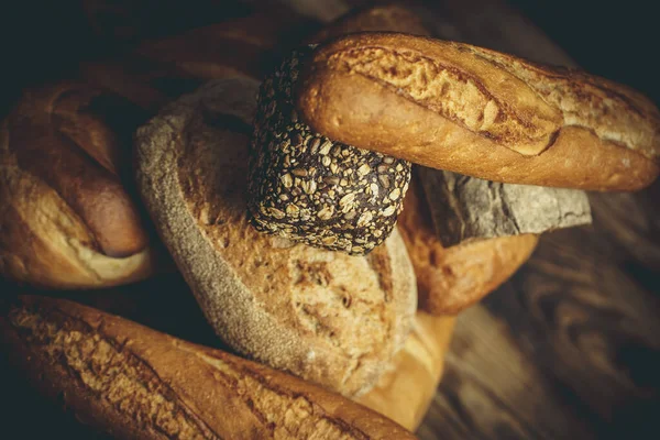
Quick question, how long is the flour-dusted loaf at <264, 268> (mm)?
268mm.
Out of the small bread bun at <317, 178> and the flour-dusted loaf at <264, 268>, which one is the farther away?
The flour-dusted loaf.
how wide the small bread bun at <317, 178> is (mm)?
81mm.
